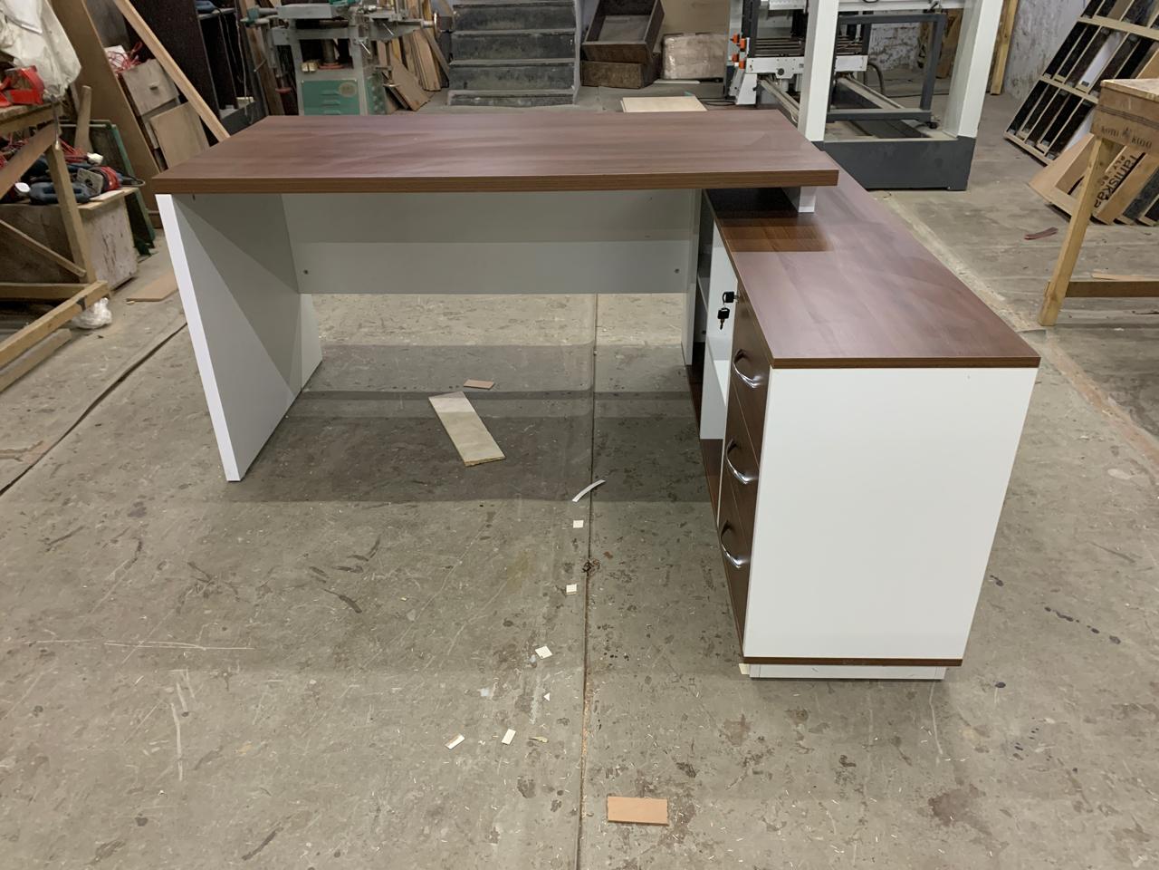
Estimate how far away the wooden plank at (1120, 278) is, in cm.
318.9
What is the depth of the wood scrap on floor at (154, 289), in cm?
344.7
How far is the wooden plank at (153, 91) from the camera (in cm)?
421.5
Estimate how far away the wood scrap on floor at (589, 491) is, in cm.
222.4
